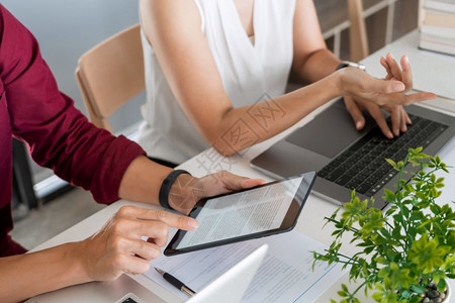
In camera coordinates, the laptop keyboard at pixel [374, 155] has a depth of 136 cm.
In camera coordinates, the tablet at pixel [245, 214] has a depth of 119 cm.
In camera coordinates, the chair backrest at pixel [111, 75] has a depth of 167 cm.
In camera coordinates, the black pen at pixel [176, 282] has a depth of 115 cm.
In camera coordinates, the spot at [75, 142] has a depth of 138 cm.
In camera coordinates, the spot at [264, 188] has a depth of 124 cm.
